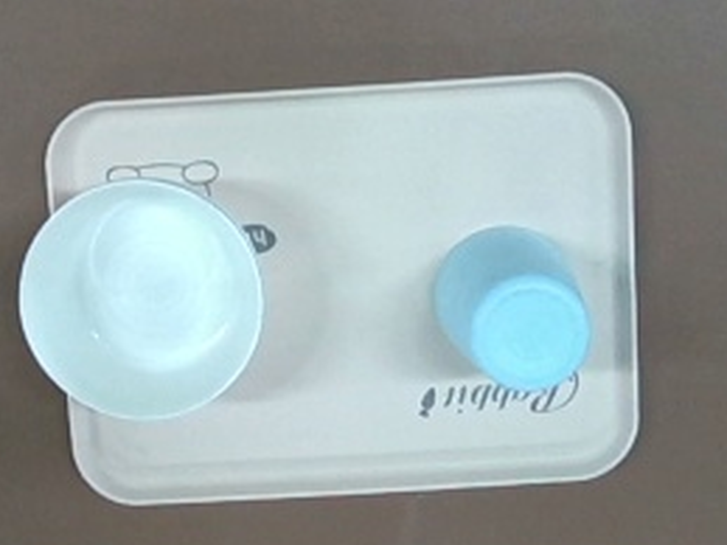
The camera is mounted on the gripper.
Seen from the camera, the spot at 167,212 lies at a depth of 554 millimeters.
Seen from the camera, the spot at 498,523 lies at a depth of 621 millimeters.
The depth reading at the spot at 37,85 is 561 millimeters.
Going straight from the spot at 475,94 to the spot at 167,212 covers 172 millimeters.
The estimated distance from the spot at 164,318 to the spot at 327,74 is 154 millimeters.
